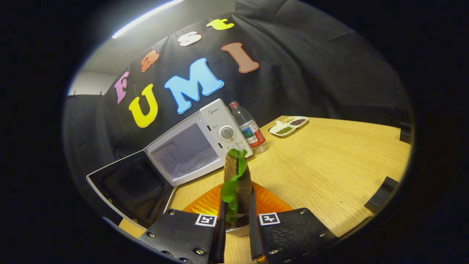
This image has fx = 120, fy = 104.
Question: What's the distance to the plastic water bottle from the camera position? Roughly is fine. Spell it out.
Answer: three hundred eighty-three millimetres

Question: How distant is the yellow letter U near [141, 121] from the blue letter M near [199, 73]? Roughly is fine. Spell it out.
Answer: five hundred fifty-eight millimetres

